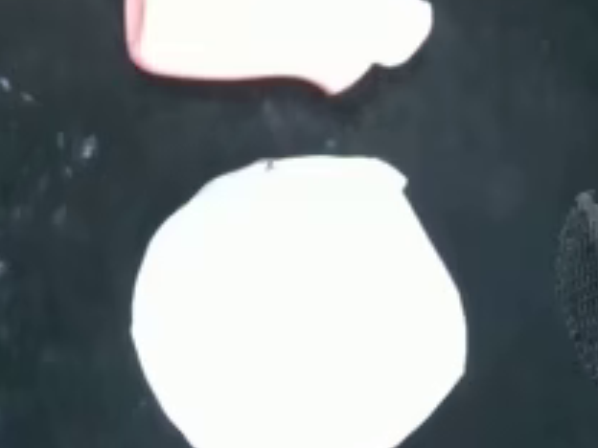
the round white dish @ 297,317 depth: 11.4 inches
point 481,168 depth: 15.3 inches
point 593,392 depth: 14.7 inches
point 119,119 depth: 12.8 inches
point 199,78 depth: 13.6 inches
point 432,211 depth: 14.6 inches
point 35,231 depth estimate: 11.7 inches
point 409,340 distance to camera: 12.0 inches
